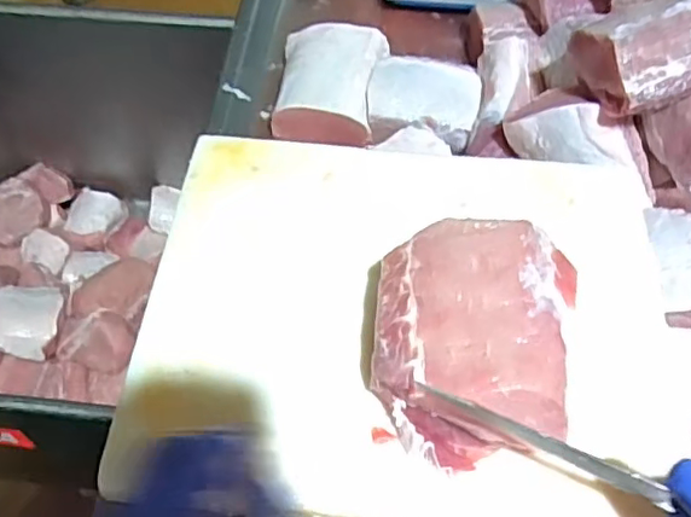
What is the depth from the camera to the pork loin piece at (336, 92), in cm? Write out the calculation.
Opposite edges: (342, 22), (318, 142)
Real span across the view ≈ 14.9 cm
Span in the image = √((342 - 318)² + (142 - 22)²) = 122 px
Focal length ≈ 690 px
Distance from the camera = focal length · real span / span in the image = 690 · 14.9 / 122 = 84.3 cm
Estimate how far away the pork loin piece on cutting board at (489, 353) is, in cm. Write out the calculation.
Opposite edges: (471, 219), (471, 470)
Real span across the view ≈ 16.3 cm
Span in the image = 470 - 219 = 251 px
Distance from the camera = focal length · real span / span in the image = 690 · 16.3 / 251 = 44.8 cm
